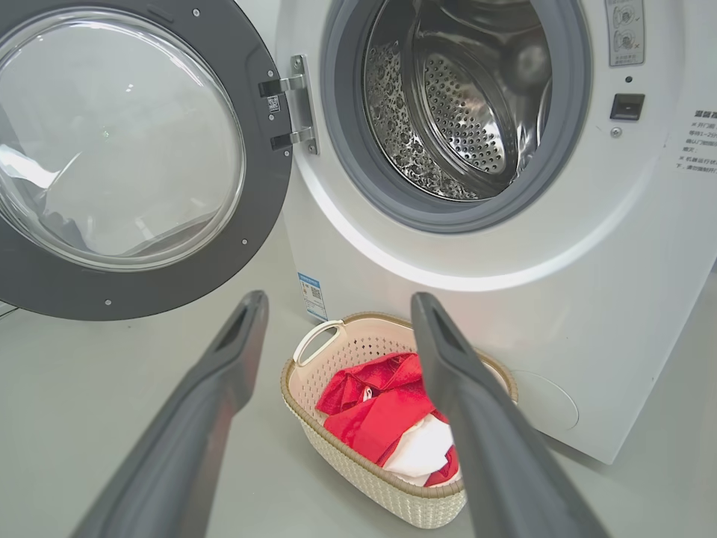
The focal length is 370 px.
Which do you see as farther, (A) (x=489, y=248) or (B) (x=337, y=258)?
(B) (x=337, y=258)

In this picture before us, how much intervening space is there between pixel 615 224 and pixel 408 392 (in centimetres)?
33.2

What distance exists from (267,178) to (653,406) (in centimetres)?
69.6

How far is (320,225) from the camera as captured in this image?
0.612 m

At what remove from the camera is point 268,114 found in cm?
49.9

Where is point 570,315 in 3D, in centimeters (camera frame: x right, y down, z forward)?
(23.1, 5.2, 41.7)

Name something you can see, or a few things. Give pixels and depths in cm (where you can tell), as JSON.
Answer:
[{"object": "door", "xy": [72, 149], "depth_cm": 36.4}, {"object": "basket", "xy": [370, 486]}]

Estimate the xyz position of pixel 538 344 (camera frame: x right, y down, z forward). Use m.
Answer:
(0.218, 0.093, 0.460)

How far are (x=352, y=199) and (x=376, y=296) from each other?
0.522 ft

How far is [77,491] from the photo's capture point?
49.3 centimetres

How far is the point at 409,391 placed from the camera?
1.764 feet

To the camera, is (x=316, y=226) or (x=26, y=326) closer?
(x=316, y=226)

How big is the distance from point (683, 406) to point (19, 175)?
3.114 ft

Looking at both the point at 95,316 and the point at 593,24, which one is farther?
the point at 95,316

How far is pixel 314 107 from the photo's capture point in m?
0.535

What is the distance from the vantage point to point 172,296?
0.490m

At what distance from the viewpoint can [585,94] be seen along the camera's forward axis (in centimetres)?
34.1

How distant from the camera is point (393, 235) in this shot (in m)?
0.547
